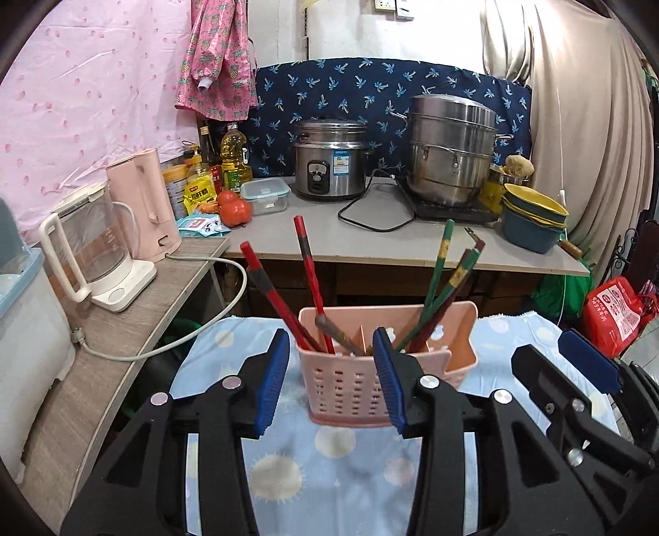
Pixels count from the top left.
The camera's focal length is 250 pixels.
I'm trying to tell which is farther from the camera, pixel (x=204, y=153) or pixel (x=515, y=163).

Of pixel (x=204, y=153) and pixel (x=515, y=163), the one sitting further away is pixel (x=204, y=153).

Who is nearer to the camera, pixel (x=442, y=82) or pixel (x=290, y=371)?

Of pixel (x=290, y=371) and pixel (x=442, y=82), the one nearer the lens is pixel (x=290, y=371).

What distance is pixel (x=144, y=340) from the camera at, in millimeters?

From the lens, pixel (x=144, y=340) is about 298 millimeters away.

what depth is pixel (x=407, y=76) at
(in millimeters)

The camera is separated from pixel (x=407, y=76) by 744 millimeters.

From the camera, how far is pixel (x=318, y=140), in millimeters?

The distance from the camera to pixel (x=318, y=140) is 701 millimeters.

